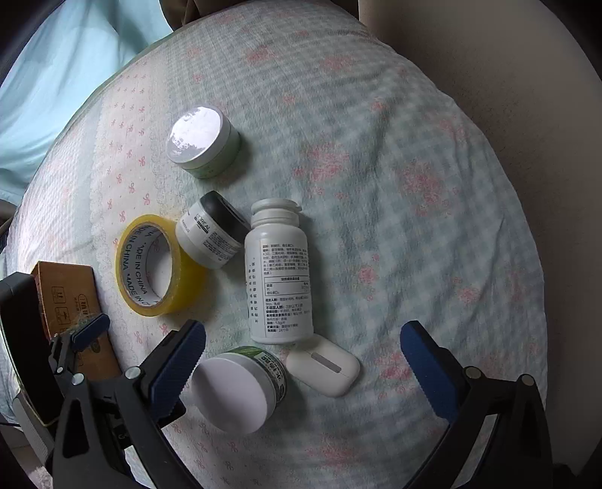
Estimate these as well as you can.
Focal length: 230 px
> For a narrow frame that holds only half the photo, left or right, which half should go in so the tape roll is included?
left
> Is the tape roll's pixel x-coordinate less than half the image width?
yes
